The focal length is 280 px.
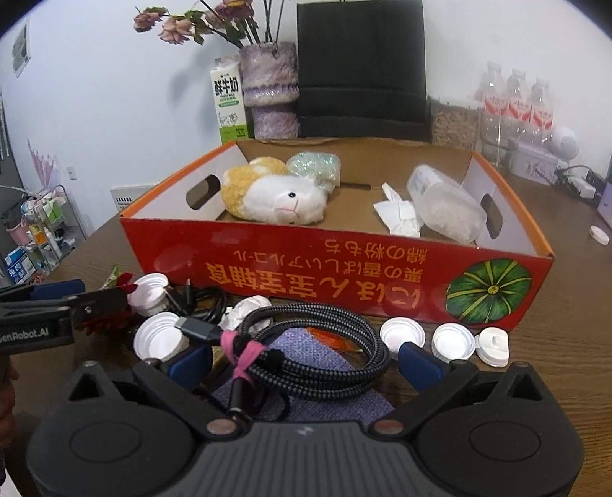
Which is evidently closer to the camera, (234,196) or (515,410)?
(515,410)

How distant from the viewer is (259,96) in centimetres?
51.0

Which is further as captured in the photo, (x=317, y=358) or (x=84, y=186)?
(x=84, y=186)

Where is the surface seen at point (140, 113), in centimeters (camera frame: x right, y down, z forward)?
(-58.7, -57.3, 75.3)

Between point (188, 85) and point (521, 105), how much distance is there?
2.854 ft

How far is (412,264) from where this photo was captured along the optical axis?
0.156 m

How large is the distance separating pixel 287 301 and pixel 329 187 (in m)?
0.162

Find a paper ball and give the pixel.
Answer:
(245, 312)

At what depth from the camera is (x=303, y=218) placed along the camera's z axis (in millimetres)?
267

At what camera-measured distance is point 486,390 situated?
2.90 inches

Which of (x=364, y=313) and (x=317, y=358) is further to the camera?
(x=364, y=313)

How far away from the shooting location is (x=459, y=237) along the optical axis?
0.251m

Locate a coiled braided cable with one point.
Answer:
(306,352)

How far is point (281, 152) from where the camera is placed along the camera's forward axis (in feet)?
1.187

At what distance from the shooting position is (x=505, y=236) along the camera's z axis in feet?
0.625

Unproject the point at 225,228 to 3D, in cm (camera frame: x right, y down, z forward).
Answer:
(-5.2, -3.1, 17.4)

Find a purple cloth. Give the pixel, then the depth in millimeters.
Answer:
(345, 410), 128 millimeters

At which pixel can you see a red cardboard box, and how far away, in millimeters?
(344,275), 176 millimeters

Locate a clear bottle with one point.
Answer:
(444,203)

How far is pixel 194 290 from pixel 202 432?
18.3 cm

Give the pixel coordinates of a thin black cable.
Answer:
(207, 302)

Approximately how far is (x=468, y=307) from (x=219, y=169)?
1.020ft

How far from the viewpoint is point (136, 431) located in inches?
1.84
